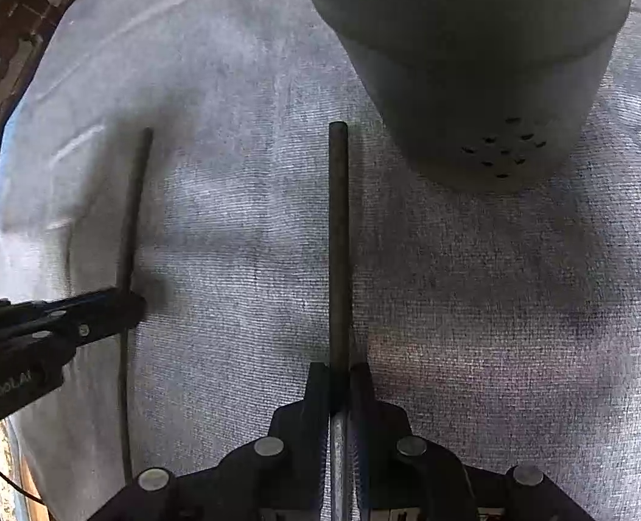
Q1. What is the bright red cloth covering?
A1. The cloth is grey, not red.

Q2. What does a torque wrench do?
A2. It tightens a fastener to a set amount of torque.

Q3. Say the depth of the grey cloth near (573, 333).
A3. About 10.1 centimetres

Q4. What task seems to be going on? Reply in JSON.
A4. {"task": "picking up or handling thin dark rods"}

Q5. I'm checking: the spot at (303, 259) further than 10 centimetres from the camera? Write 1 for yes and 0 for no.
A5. 1

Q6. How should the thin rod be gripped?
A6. Gently but firmly, keeping it aligned.

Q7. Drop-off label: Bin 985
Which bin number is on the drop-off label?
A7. Bin 985

